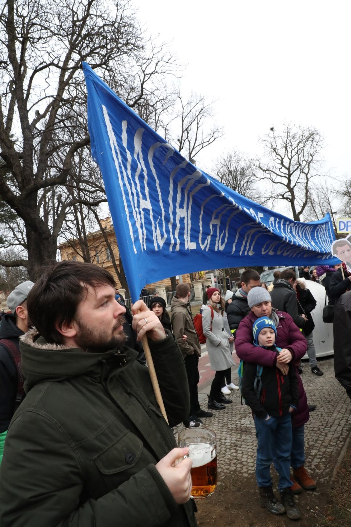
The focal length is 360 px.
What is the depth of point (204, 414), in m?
5.297
